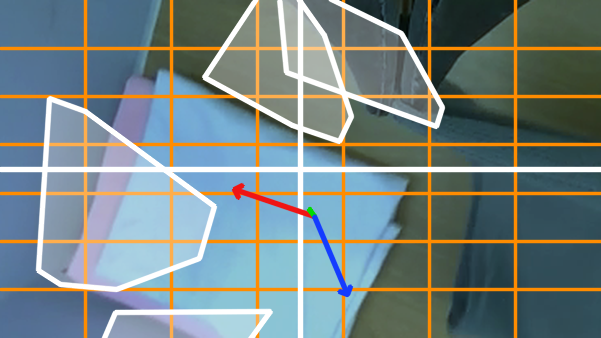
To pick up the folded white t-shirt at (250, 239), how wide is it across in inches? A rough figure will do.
9 in

